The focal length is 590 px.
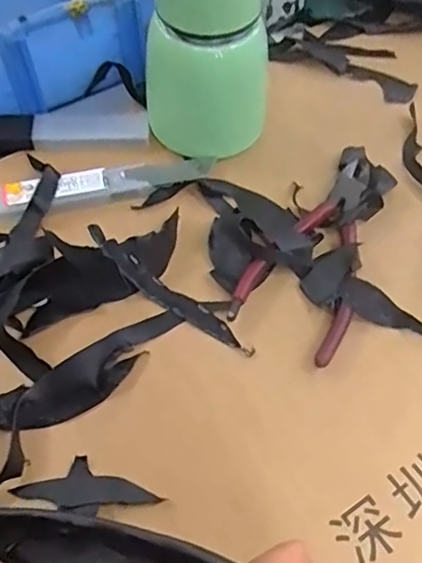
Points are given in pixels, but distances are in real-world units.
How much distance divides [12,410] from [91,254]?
9.6 centimetres

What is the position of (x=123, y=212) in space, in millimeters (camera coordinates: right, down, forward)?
(-58, -45, 399)

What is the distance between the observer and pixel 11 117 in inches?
17.19

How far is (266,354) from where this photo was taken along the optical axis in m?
0.337

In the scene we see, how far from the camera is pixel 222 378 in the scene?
1.076 feet

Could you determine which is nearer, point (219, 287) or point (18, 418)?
point (18, 418)

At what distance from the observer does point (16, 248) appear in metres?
0.355

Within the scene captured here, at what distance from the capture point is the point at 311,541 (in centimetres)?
27.7

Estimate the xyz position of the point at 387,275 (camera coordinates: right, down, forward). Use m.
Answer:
(0.108, -0.004, 0.359)

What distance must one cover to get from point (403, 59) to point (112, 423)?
0.379 meters

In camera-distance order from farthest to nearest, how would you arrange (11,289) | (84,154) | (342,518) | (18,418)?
(84,154)
(11,289)
(18,418)
(342,518)

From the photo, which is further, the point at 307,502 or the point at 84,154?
the point at 84,154

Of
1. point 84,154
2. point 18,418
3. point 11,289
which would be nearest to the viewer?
point 18,418

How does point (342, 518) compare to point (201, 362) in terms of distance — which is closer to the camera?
point (342, 518)

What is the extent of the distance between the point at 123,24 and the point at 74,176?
0.429ft

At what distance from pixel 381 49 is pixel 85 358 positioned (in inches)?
14.40

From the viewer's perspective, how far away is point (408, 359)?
0.333 m

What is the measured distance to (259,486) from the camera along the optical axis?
291 millimetres

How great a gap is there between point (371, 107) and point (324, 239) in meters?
0.140

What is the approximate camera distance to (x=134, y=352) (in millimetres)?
336

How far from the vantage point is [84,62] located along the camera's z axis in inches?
18.04

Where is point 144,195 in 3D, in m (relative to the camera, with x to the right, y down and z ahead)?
(-0.044, -0.057, 0.401)

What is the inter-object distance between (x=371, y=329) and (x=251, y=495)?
12.1cm
